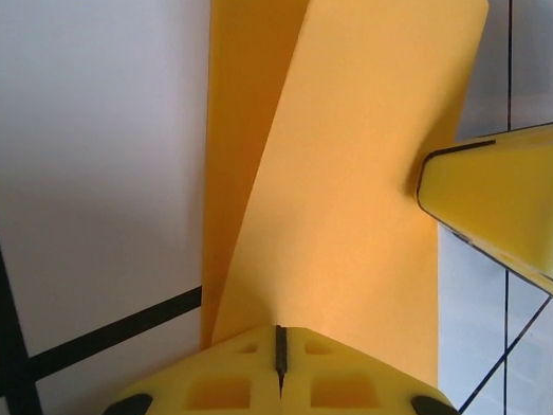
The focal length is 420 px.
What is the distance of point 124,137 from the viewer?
0.069 meters

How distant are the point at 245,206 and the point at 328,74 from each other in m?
0.037

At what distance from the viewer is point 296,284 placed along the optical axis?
0.328 feet

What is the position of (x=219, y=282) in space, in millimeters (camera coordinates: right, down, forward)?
(-12, 15, 85)

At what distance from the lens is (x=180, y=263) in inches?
3.09

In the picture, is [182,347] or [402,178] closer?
[182,347]

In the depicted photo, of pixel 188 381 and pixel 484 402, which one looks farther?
pixel 484 402

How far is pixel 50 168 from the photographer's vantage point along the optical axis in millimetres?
62

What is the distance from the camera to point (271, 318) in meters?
0.096

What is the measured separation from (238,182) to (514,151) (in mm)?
72

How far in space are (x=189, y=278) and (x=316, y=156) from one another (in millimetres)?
41

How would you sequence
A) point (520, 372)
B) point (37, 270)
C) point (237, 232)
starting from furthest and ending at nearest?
1. point (520, 372)
2. point (237, 232)
3. point (37, 270)

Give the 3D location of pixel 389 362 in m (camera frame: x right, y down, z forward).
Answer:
(0.036, 0.049, 0.133)

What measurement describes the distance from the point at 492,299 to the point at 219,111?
169 millimetres

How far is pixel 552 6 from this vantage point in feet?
0.700

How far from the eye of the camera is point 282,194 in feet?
0.307

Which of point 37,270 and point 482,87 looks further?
point 482,87

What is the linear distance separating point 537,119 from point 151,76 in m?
0.214

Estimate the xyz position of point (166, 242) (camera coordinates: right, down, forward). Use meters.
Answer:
(-0.020, 0.006, 0.076)

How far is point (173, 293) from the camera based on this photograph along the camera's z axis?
0.078 meters

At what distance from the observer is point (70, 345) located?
0.066 meters

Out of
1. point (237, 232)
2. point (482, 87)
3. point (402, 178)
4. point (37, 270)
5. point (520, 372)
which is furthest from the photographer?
point (520, 372)

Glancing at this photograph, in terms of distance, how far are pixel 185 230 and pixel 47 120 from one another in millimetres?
30
